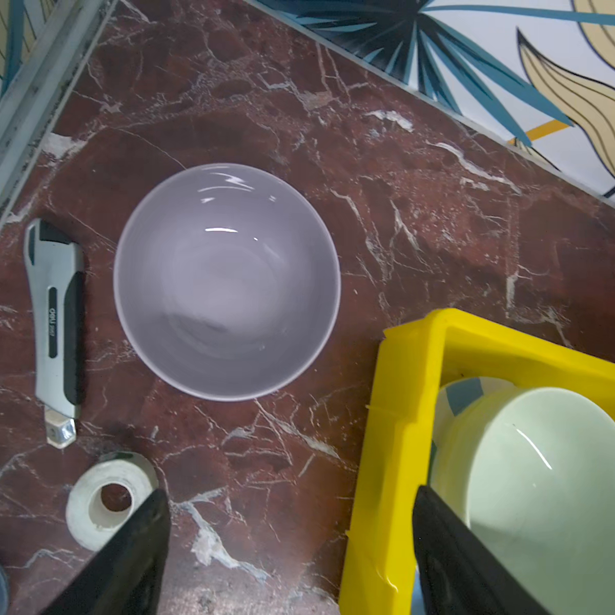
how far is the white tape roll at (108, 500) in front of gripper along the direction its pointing For the fingertips to be even with the white tape roll at (108, 500), the arm must advance 10.8cm.
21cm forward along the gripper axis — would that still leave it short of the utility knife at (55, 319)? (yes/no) No.
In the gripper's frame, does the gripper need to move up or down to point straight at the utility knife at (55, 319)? To aim directly at the utility knife at (55, 319), the end effector must shift, in its own frame, down.
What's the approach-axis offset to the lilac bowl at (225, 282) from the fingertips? Along the tool axis, the lilac bowl at (225, 282) sits beyond the tool tip by 21.7cm.
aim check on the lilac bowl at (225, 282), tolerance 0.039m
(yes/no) No.
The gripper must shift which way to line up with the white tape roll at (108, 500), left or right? To grasp the white tape roll at (108, 500), the jaws have to slide left.
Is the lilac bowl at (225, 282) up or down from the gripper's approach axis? To aim directly at the lilac bowl at (225, 282), the end effector must shift, in its own frame, down.
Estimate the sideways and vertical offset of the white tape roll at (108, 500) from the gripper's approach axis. Aligning the claw with the white tape roll at (108, 500) in the gripper frame takes 13.3cm left and 14.7cm down.
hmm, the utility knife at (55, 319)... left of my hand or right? Measured against the claw, the utility knife at (55, 319) lies left.
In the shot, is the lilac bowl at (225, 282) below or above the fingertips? In the shot, the lilac bowl at (225, 282) is above the fingertips.
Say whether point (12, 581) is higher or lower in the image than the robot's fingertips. Point (12, 581) is lower in the image.
